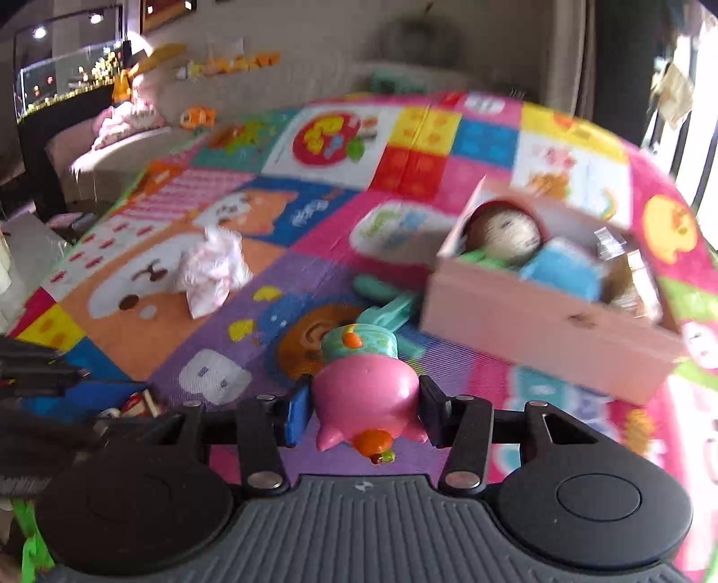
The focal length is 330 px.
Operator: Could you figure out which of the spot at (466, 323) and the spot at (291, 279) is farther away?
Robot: The spot at (291, 279).
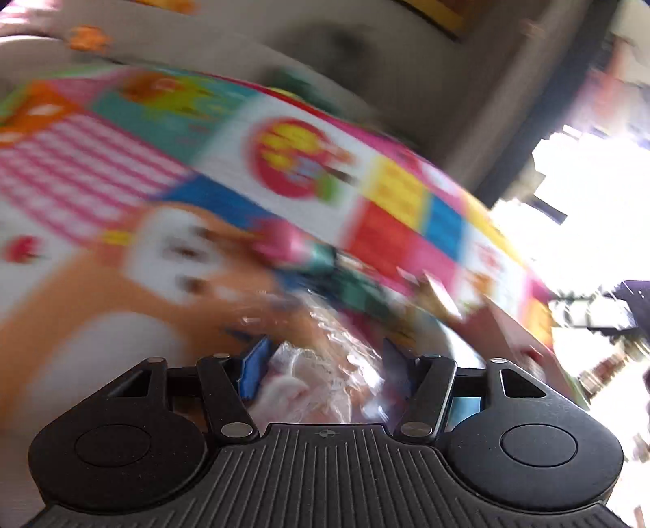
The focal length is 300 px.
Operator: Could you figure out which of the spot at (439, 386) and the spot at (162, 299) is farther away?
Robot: The spot at (162, 299).
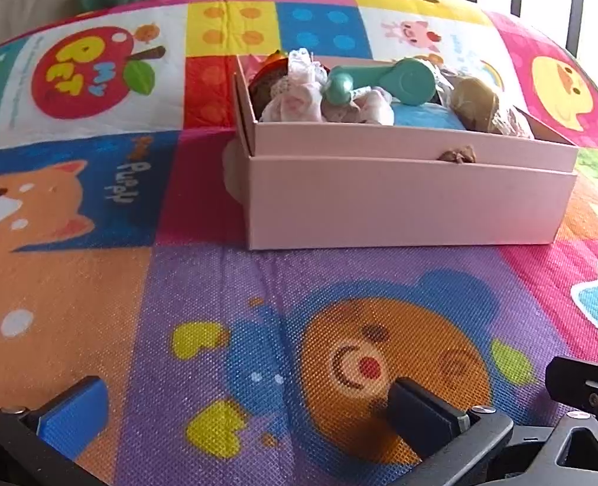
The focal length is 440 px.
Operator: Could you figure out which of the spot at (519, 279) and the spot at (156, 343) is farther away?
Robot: The spot at (519, 279).
